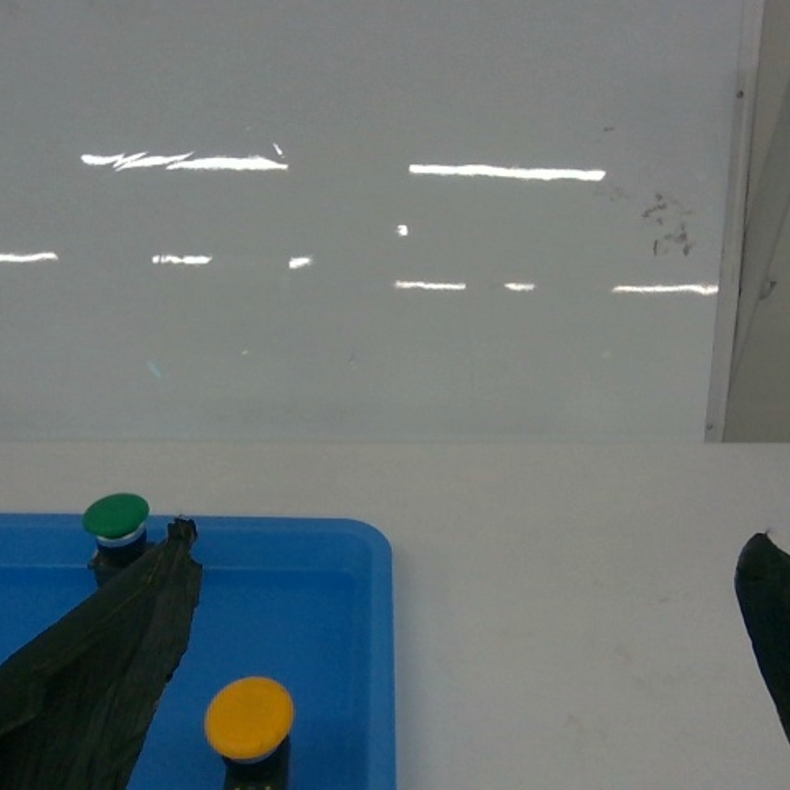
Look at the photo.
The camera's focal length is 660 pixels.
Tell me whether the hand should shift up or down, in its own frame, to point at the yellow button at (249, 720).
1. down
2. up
1.
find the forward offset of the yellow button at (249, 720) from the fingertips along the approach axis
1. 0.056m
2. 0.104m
2.
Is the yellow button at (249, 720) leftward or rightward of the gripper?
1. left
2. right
1.
